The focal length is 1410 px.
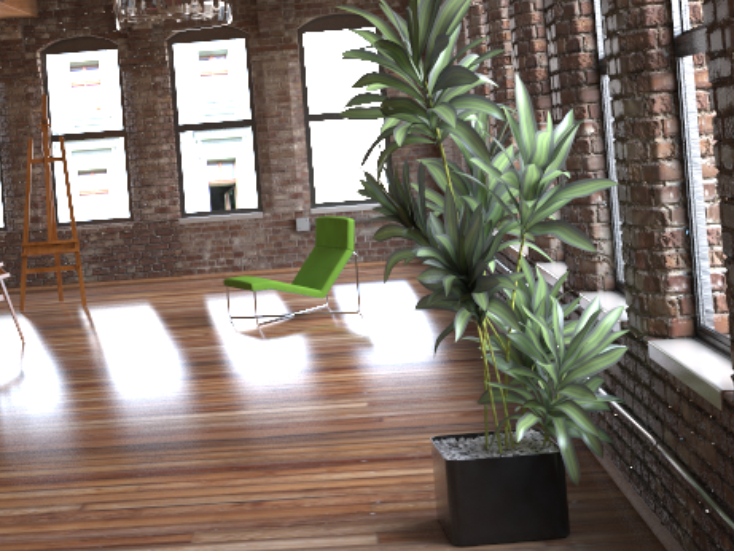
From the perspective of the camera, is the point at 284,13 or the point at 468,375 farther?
the point at 284,13

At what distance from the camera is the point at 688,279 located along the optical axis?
5020 millimetres

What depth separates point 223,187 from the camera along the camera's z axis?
52.3 feet

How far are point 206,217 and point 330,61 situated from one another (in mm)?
2254

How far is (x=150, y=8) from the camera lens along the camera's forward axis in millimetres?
9054

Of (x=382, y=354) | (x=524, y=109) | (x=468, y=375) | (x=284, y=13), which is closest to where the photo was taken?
(x=524, y=109)

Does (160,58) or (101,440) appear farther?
(160,58)

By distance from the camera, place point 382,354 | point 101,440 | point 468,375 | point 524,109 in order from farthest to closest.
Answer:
point 382,354, point 468,375, point 101,440, point 524,109

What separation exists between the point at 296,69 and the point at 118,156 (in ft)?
7.45

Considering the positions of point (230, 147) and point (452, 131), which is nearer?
point (452, 131)

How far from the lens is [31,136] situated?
15.7m

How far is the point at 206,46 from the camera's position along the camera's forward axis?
1580cm

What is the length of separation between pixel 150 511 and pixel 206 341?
4907 mm

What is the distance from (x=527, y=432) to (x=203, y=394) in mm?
3389

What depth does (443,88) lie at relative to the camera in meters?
4.86

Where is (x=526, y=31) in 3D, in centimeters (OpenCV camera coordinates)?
(89, -136, 789)

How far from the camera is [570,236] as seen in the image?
483 centimetres

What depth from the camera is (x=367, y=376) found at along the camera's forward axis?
8.75 meters

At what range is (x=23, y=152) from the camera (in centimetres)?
1570

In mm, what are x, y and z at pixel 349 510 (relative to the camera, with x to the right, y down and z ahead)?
(-75, 923, 5719)

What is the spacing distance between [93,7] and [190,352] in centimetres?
662

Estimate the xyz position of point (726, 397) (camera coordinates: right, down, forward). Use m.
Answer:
(0.99, 0.33, 4.06)

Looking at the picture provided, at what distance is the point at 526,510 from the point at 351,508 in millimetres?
869
